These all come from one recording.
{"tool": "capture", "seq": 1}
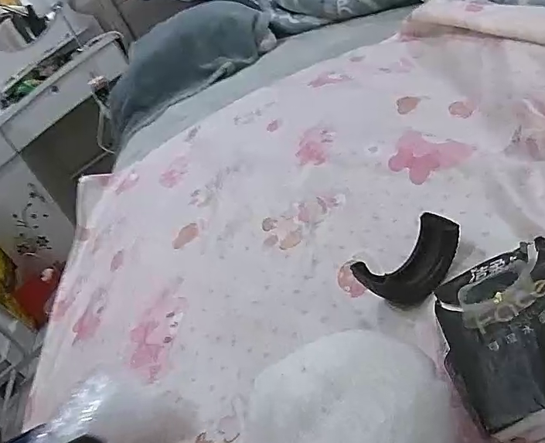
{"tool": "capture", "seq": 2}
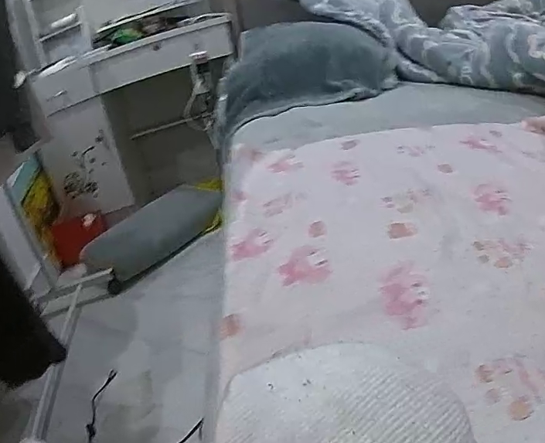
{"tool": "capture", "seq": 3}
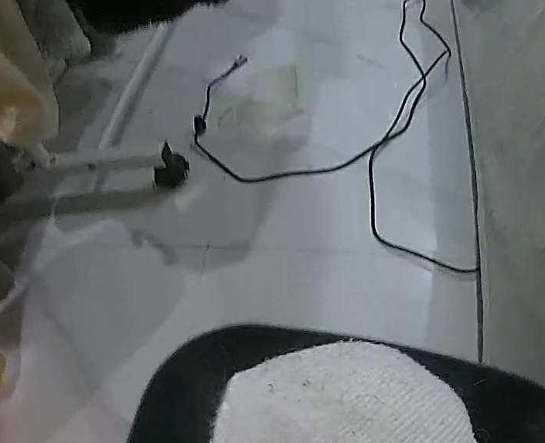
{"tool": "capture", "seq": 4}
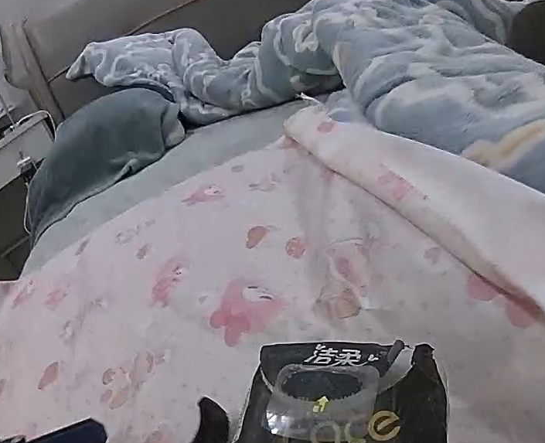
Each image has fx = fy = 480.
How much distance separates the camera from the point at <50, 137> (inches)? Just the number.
57.0
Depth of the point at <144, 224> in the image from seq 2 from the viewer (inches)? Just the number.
59.0
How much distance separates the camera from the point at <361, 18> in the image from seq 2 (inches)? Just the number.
46.9
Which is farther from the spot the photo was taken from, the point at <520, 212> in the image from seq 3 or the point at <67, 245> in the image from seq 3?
point at <67, 245> in the image from seq 3
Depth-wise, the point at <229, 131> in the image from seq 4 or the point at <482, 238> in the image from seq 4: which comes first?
point at <482, 238> in the image from seq 4
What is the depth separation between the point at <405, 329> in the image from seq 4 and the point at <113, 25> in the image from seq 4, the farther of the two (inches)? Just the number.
52.2
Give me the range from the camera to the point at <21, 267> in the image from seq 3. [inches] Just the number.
24.9
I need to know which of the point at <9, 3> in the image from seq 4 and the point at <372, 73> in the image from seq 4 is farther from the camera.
point at <9, 3> in the image from seq 4
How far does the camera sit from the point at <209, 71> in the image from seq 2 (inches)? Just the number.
62.1
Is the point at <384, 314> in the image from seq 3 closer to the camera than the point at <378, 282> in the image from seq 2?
nope
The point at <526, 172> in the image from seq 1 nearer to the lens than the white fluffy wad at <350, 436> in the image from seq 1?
nope
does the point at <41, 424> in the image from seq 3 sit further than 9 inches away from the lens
yep
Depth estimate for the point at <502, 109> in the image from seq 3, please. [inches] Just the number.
15.7
